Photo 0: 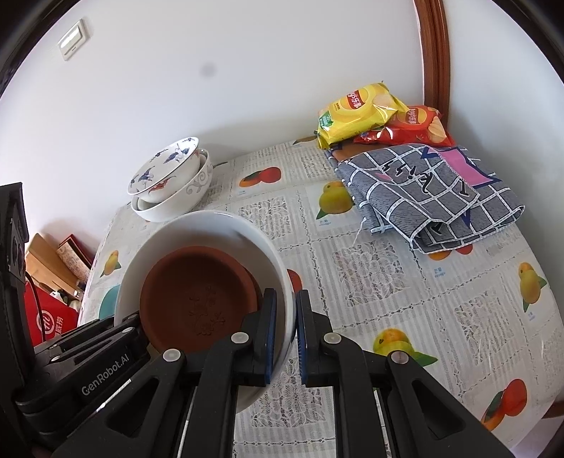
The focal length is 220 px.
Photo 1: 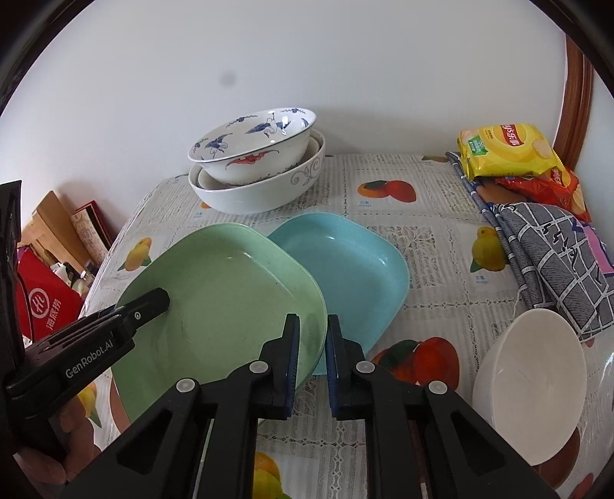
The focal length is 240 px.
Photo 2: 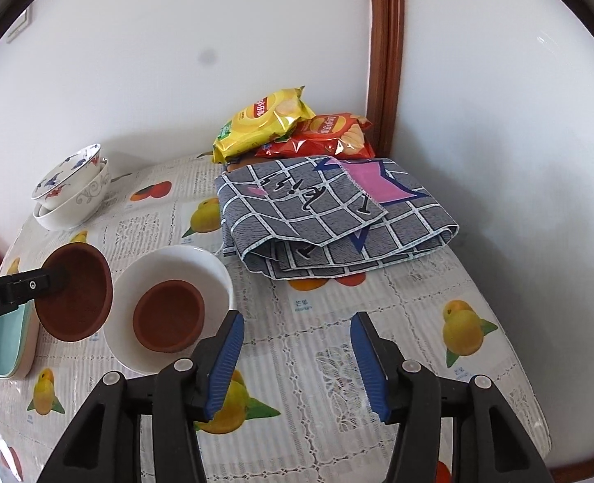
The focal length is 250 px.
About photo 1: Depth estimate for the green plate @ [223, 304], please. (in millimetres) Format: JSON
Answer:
{"answer_mm": 169}
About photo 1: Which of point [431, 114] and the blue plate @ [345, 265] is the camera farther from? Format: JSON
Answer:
{"answer": "point [431, 114]"}
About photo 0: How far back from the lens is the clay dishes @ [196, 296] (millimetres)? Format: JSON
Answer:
{"answer_mm": 124}
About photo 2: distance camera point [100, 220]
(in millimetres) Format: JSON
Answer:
{"answer_mm": 344}
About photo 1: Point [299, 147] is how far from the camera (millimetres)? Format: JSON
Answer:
{"answer_mm": 260}
